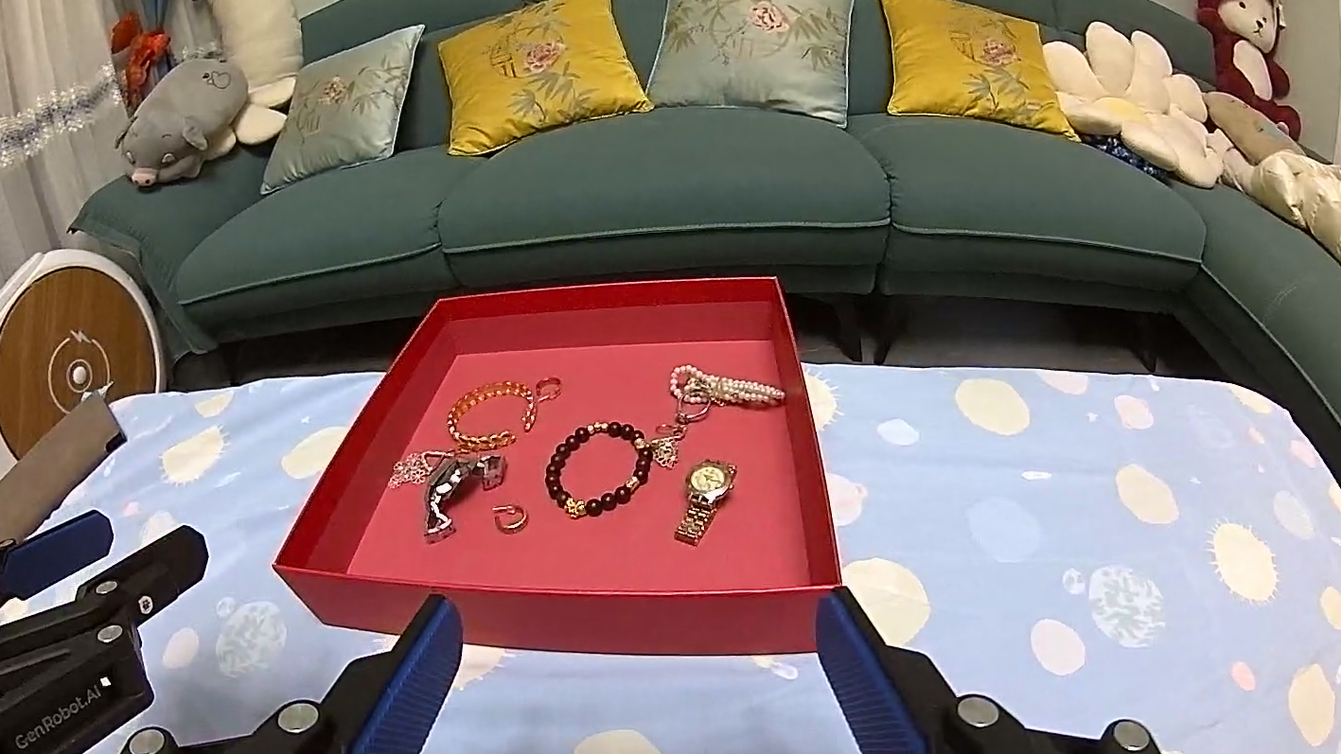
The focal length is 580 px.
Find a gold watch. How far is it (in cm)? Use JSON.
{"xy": [706, 499], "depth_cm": 27.9}
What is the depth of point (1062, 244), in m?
0.702
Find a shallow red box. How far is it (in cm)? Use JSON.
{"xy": [559, 617], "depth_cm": 21.4}
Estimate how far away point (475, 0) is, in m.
1.147
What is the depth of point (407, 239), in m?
0.873
